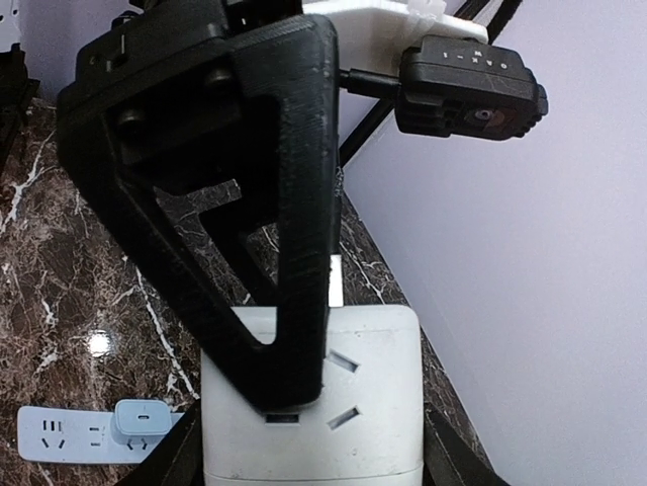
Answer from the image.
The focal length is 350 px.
<question>By what amount is the point at (612, 221) deeper than the point at (284, 330)? (Unit: cm)</question>
<answer>Roughly 36.7 cm.</answer>
<question>farther from camera: the point at (172, 196) than the point at (180, 433)?</question>
<answer>Yep.</answer>
<question>Tell which is farther away: the point at (345, 211) or the point at (517, 168).</question>
<answer>The point at (345, 211), I'd say.</answer>
